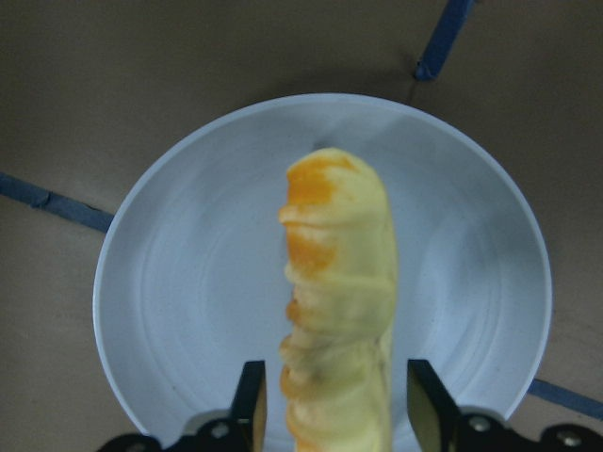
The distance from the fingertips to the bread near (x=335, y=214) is 2.4 inches.
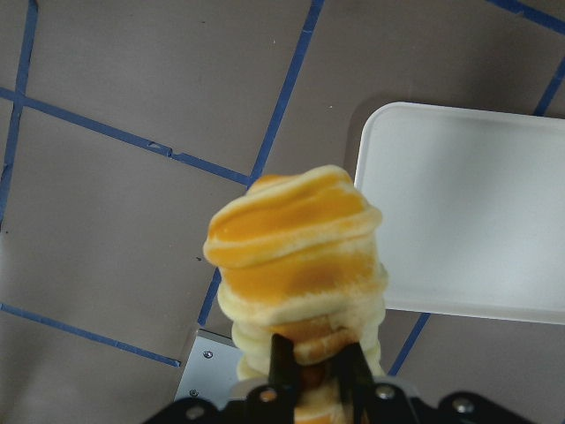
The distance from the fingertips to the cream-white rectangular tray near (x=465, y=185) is 12.6 inches.
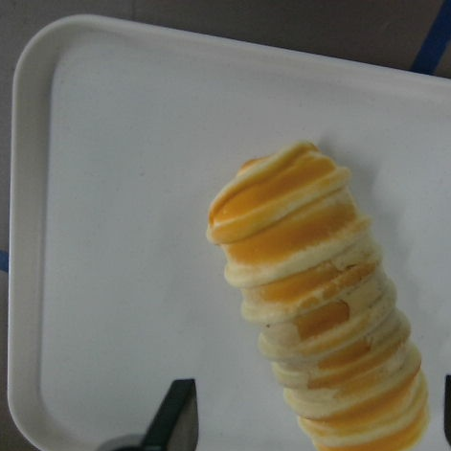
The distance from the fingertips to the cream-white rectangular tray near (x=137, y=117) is 5.5 inches.
